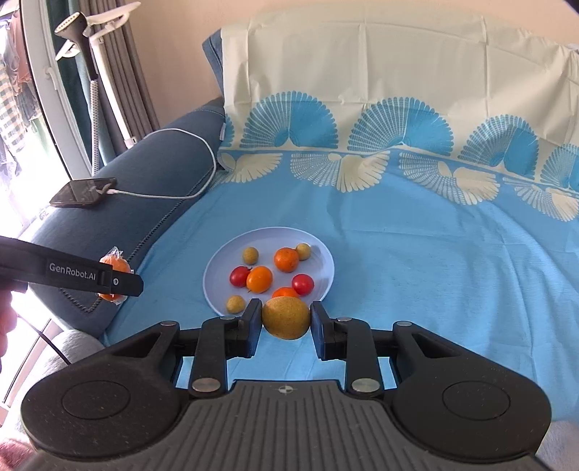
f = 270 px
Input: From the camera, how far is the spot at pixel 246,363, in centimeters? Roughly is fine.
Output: It's roughly 31 cm from the lens.
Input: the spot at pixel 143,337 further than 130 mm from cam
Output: No
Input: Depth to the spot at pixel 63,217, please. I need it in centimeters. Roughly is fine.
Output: 34 cm or so.
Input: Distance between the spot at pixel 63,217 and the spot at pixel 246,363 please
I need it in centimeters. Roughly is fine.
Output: Best guess: 38 cm.
